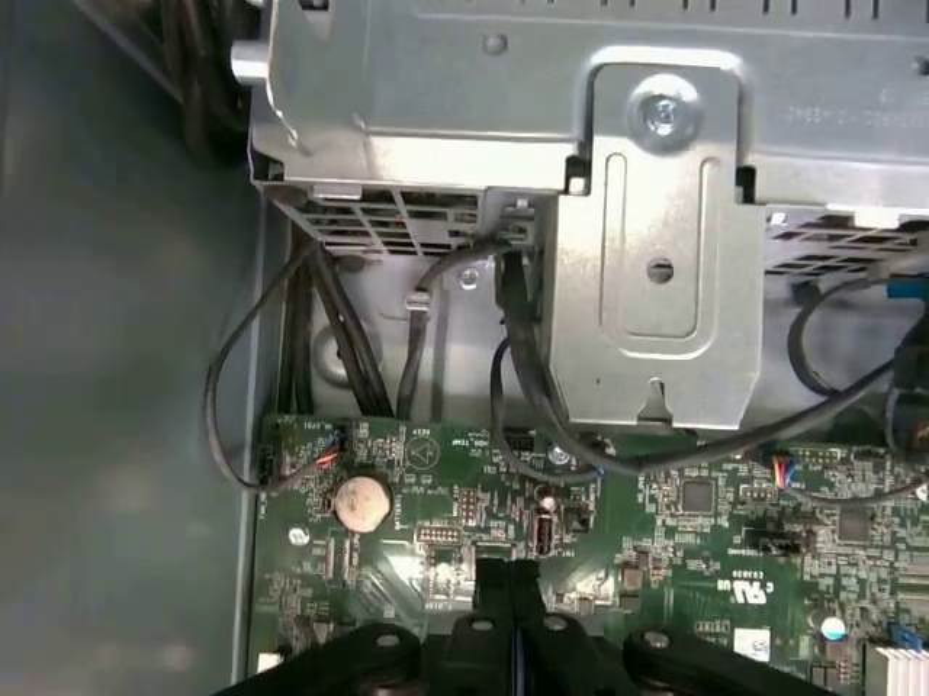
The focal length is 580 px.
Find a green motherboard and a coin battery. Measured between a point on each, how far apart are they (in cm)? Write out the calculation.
Green motherboard: pixel (697, 508), depth ≈ 21.1 cm
Coin battery: pixel (362, 502), depth ≈ 20.6 cm
Difference across the image ≈ 12.2 cm
Depth difference = 21.1 − 20.6 = 0.5 cm
Distance = √(difference across the image² + depth difference²) = √(12.2² + 0.5²) = 12.2 cm
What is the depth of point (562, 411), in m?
0.135
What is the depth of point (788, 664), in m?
0.208
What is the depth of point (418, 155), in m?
0.135
